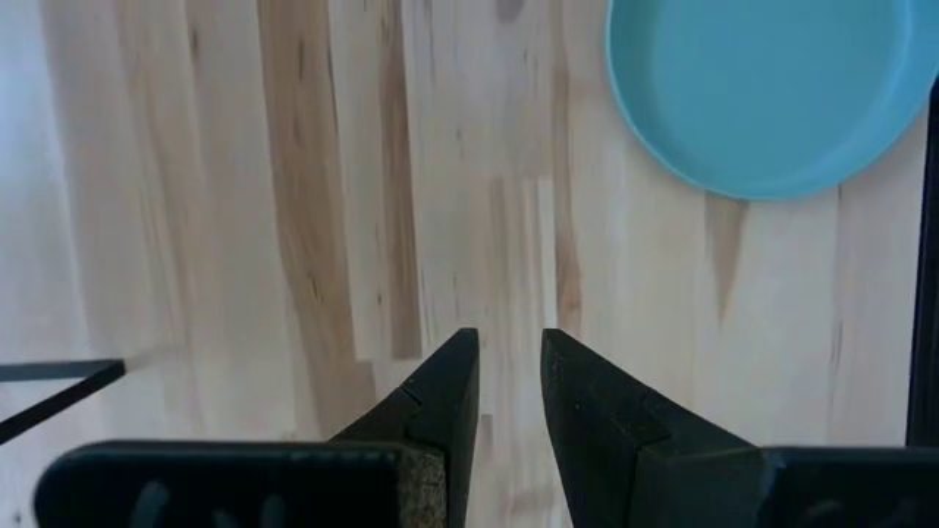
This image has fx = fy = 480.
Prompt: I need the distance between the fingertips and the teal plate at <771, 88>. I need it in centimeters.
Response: 27.8

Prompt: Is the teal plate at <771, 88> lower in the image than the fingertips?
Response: no

